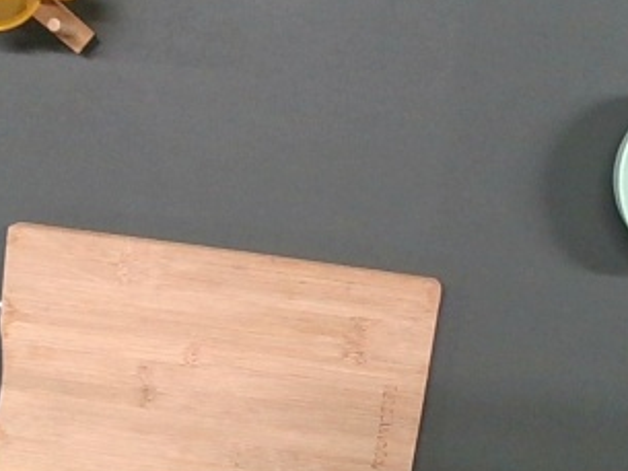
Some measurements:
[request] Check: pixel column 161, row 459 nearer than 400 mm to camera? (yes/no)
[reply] no
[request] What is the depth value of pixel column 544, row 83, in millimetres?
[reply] 599 mm
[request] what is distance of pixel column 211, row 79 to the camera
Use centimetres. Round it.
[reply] 59 cm
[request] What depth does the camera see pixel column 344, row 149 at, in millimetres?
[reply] 602 mm
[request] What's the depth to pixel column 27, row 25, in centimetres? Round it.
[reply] 59 cm
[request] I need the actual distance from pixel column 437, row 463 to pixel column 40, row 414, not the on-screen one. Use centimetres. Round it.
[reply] 32 cm
